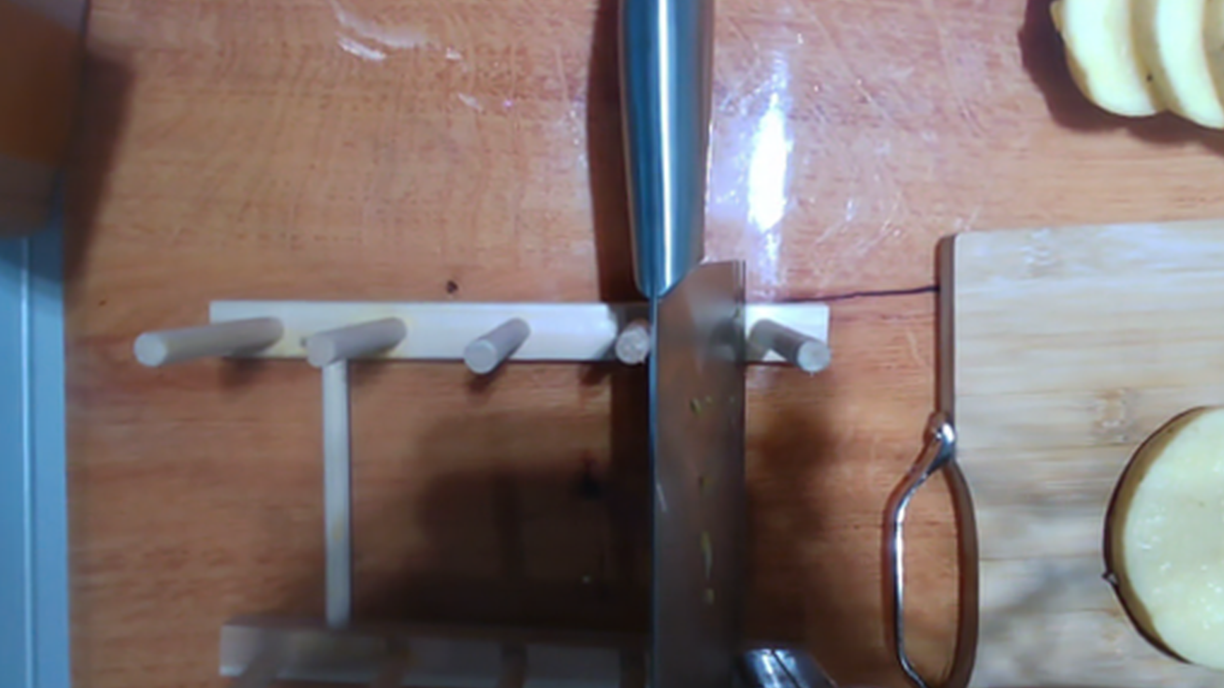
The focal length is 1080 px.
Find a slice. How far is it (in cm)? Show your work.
Position in the image: (1208, 511)
Opposite edges: (1207, 410), (1207, 665)
Span in the image = 665 − 410 = 255 px
Real span ≈ 8.4 cm
Distance = focal length × real span / span in the image = 1080 × 8.4 / 255 = 35.6 cm
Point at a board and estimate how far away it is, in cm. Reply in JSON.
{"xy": [1121, 325], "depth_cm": 36.2}
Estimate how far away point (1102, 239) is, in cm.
35.9
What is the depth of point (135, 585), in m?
0.404
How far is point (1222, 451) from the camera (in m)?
0.352
